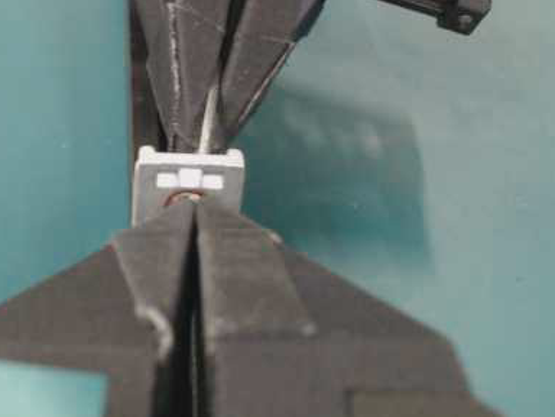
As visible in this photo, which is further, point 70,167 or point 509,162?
point 509,162

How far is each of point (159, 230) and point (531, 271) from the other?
147mm

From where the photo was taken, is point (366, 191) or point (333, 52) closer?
point (366, 191)

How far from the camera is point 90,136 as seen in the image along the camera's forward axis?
26.0 centimetres

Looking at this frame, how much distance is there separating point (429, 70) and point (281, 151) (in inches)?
2.72

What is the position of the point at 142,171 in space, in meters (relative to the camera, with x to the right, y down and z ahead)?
(-0.026, -0.007, 0.176)

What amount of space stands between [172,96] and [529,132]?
0.16 meters

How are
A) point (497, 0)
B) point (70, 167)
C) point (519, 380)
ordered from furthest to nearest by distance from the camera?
1. point (497, 0)
2. point (70, 167)
3. point (519, 380)

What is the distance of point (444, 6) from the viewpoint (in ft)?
0.78

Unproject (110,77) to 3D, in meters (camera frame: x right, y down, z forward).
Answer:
(-0.050, -0.039, 0.280)

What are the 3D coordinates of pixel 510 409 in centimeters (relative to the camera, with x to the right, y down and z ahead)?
(5.3, 4.5, 21.7)

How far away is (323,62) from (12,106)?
100 millimetres

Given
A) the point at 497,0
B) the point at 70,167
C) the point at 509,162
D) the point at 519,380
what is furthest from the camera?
the point at 497,0

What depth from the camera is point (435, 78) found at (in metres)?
0.31

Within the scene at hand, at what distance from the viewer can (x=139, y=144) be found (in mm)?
205

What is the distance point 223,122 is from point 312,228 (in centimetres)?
8.3

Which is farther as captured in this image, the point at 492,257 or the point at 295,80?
the point at 295,80

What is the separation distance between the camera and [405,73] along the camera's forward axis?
1.003 ft

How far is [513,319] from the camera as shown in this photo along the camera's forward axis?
0.24 m

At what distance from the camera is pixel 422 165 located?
0.899 feet

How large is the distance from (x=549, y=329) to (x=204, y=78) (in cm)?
11.7

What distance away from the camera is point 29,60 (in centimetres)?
28.0

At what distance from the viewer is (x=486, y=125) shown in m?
0.29
